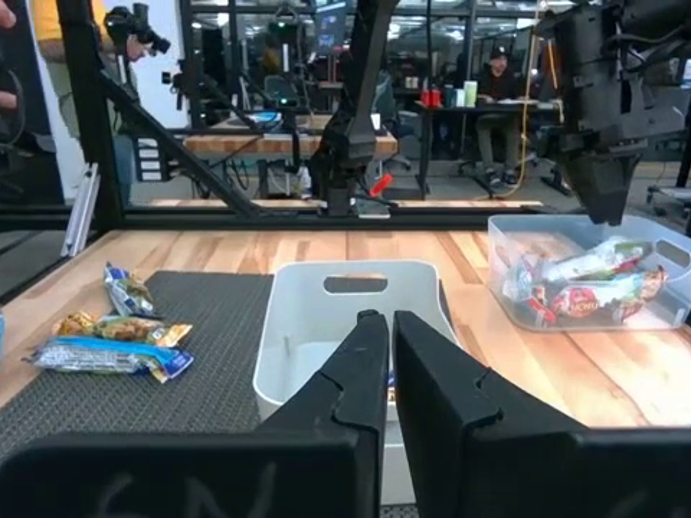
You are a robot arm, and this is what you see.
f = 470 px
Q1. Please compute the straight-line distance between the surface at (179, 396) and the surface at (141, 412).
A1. 2.9 cm

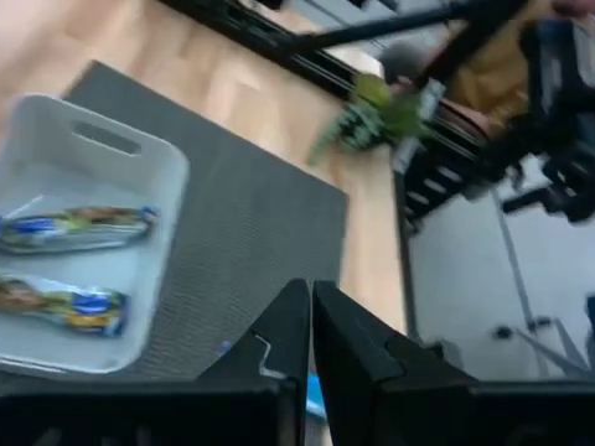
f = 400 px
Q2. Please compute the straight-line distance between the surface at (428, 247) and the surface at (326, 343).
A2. 194.1 cm

